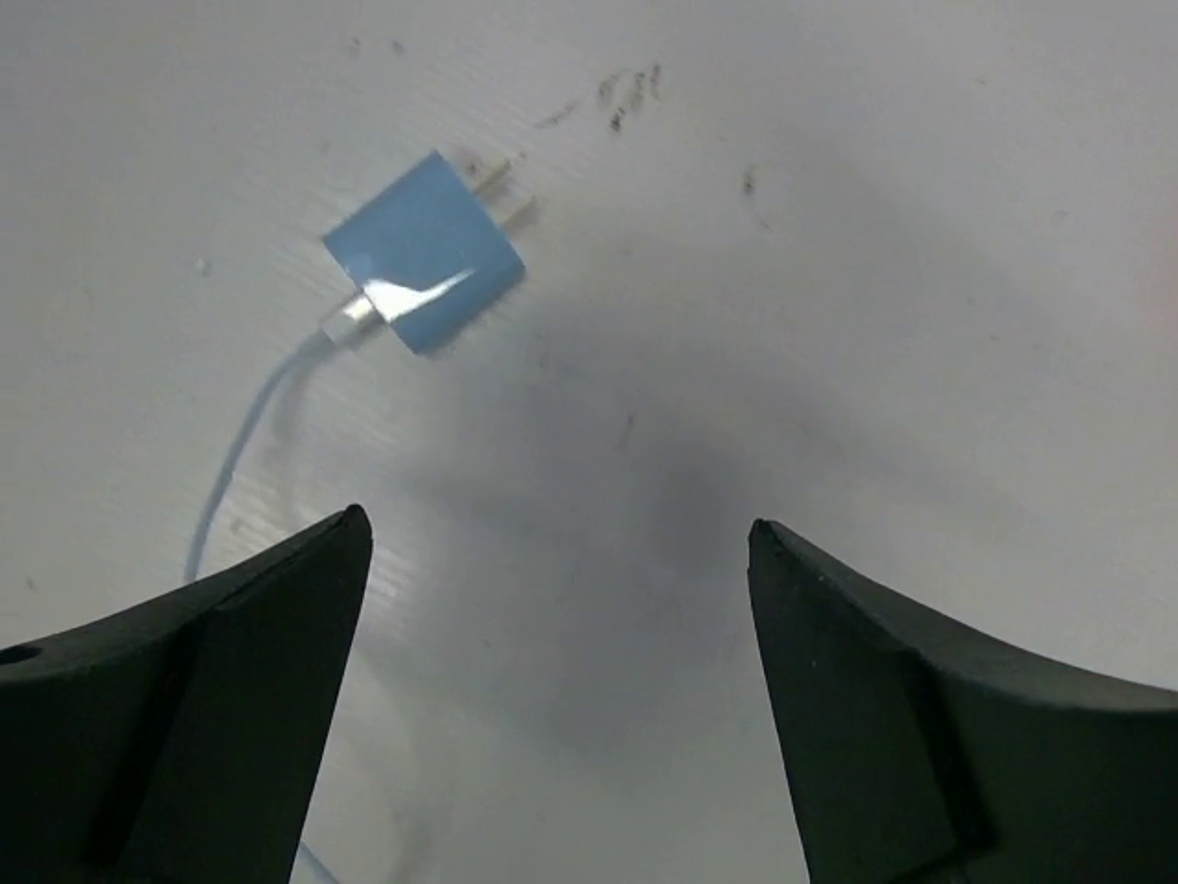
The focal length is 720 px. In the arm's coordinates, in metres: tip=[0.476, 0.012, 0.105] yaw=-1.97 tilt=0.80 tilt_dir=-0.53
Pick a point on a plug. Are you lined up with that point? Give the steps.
Plug: pixel (427, 256)
Where the gripper would land if lowered straight down: (533, 475)
Offset right in the picture: about -0.031 m
Offset up in the picture: about 0.065 m
Picture right, in the arm's axes = (cos(yaw), sin(yaw)) = (cos(-1.97), sin(-1.97)) = (-0.389, -0.921)
Picture up, in the arm's axes = (-sin(yaw), cos(yaw)) = (0.921, -0.389)
Move = offset right * picture right + offset up * picture up = -0.031 * (-0.389, -0.921) + 0.065 * (0.921, -0.389) = (0.072, 0.003) m
Goal = tip + move = (0.476, 0.012) + (0.072, 0.003) = (0.548, 0.015) m
Distance to move = sqrt(0.072^2 + 0.003^2) = 0.072 m
Lined up (within 0.02 m)? 0.072 >= 0.02, so no
